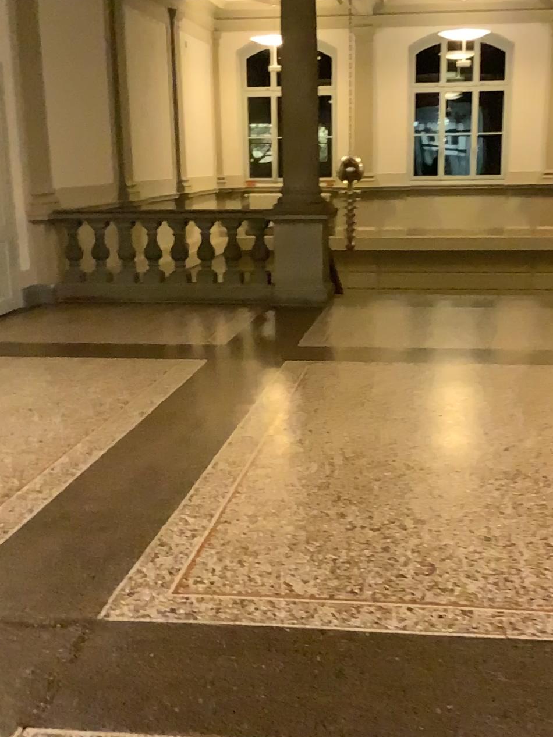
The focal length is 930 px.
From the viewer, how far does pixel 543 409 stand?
15.5ft

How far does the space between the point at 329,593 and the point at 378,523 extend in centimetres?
61

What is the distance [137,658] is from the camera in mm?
2606

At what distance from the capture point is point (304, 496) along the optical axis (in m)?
3.81

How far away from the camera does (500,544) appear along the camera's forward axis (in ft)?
10.8

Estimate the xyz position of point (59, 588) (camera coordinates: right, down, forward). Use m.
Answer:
(-0.71, 0.72, 3.07)

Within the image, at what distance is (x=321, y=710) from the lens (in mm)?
2337

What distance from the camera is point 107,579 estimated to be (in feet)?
10.2

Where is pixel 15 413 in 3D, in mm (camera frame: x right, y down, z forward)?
(-1380, 241, 4992)

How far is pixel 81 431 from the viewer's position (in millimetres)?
4682

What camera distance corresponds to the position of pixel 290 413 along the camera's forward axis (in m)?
4.81

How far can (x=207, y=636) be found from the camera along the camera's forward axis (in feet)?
8.89

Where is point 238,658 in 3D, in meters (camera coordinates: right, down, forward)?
(-0.11, 0.80, 2.58)
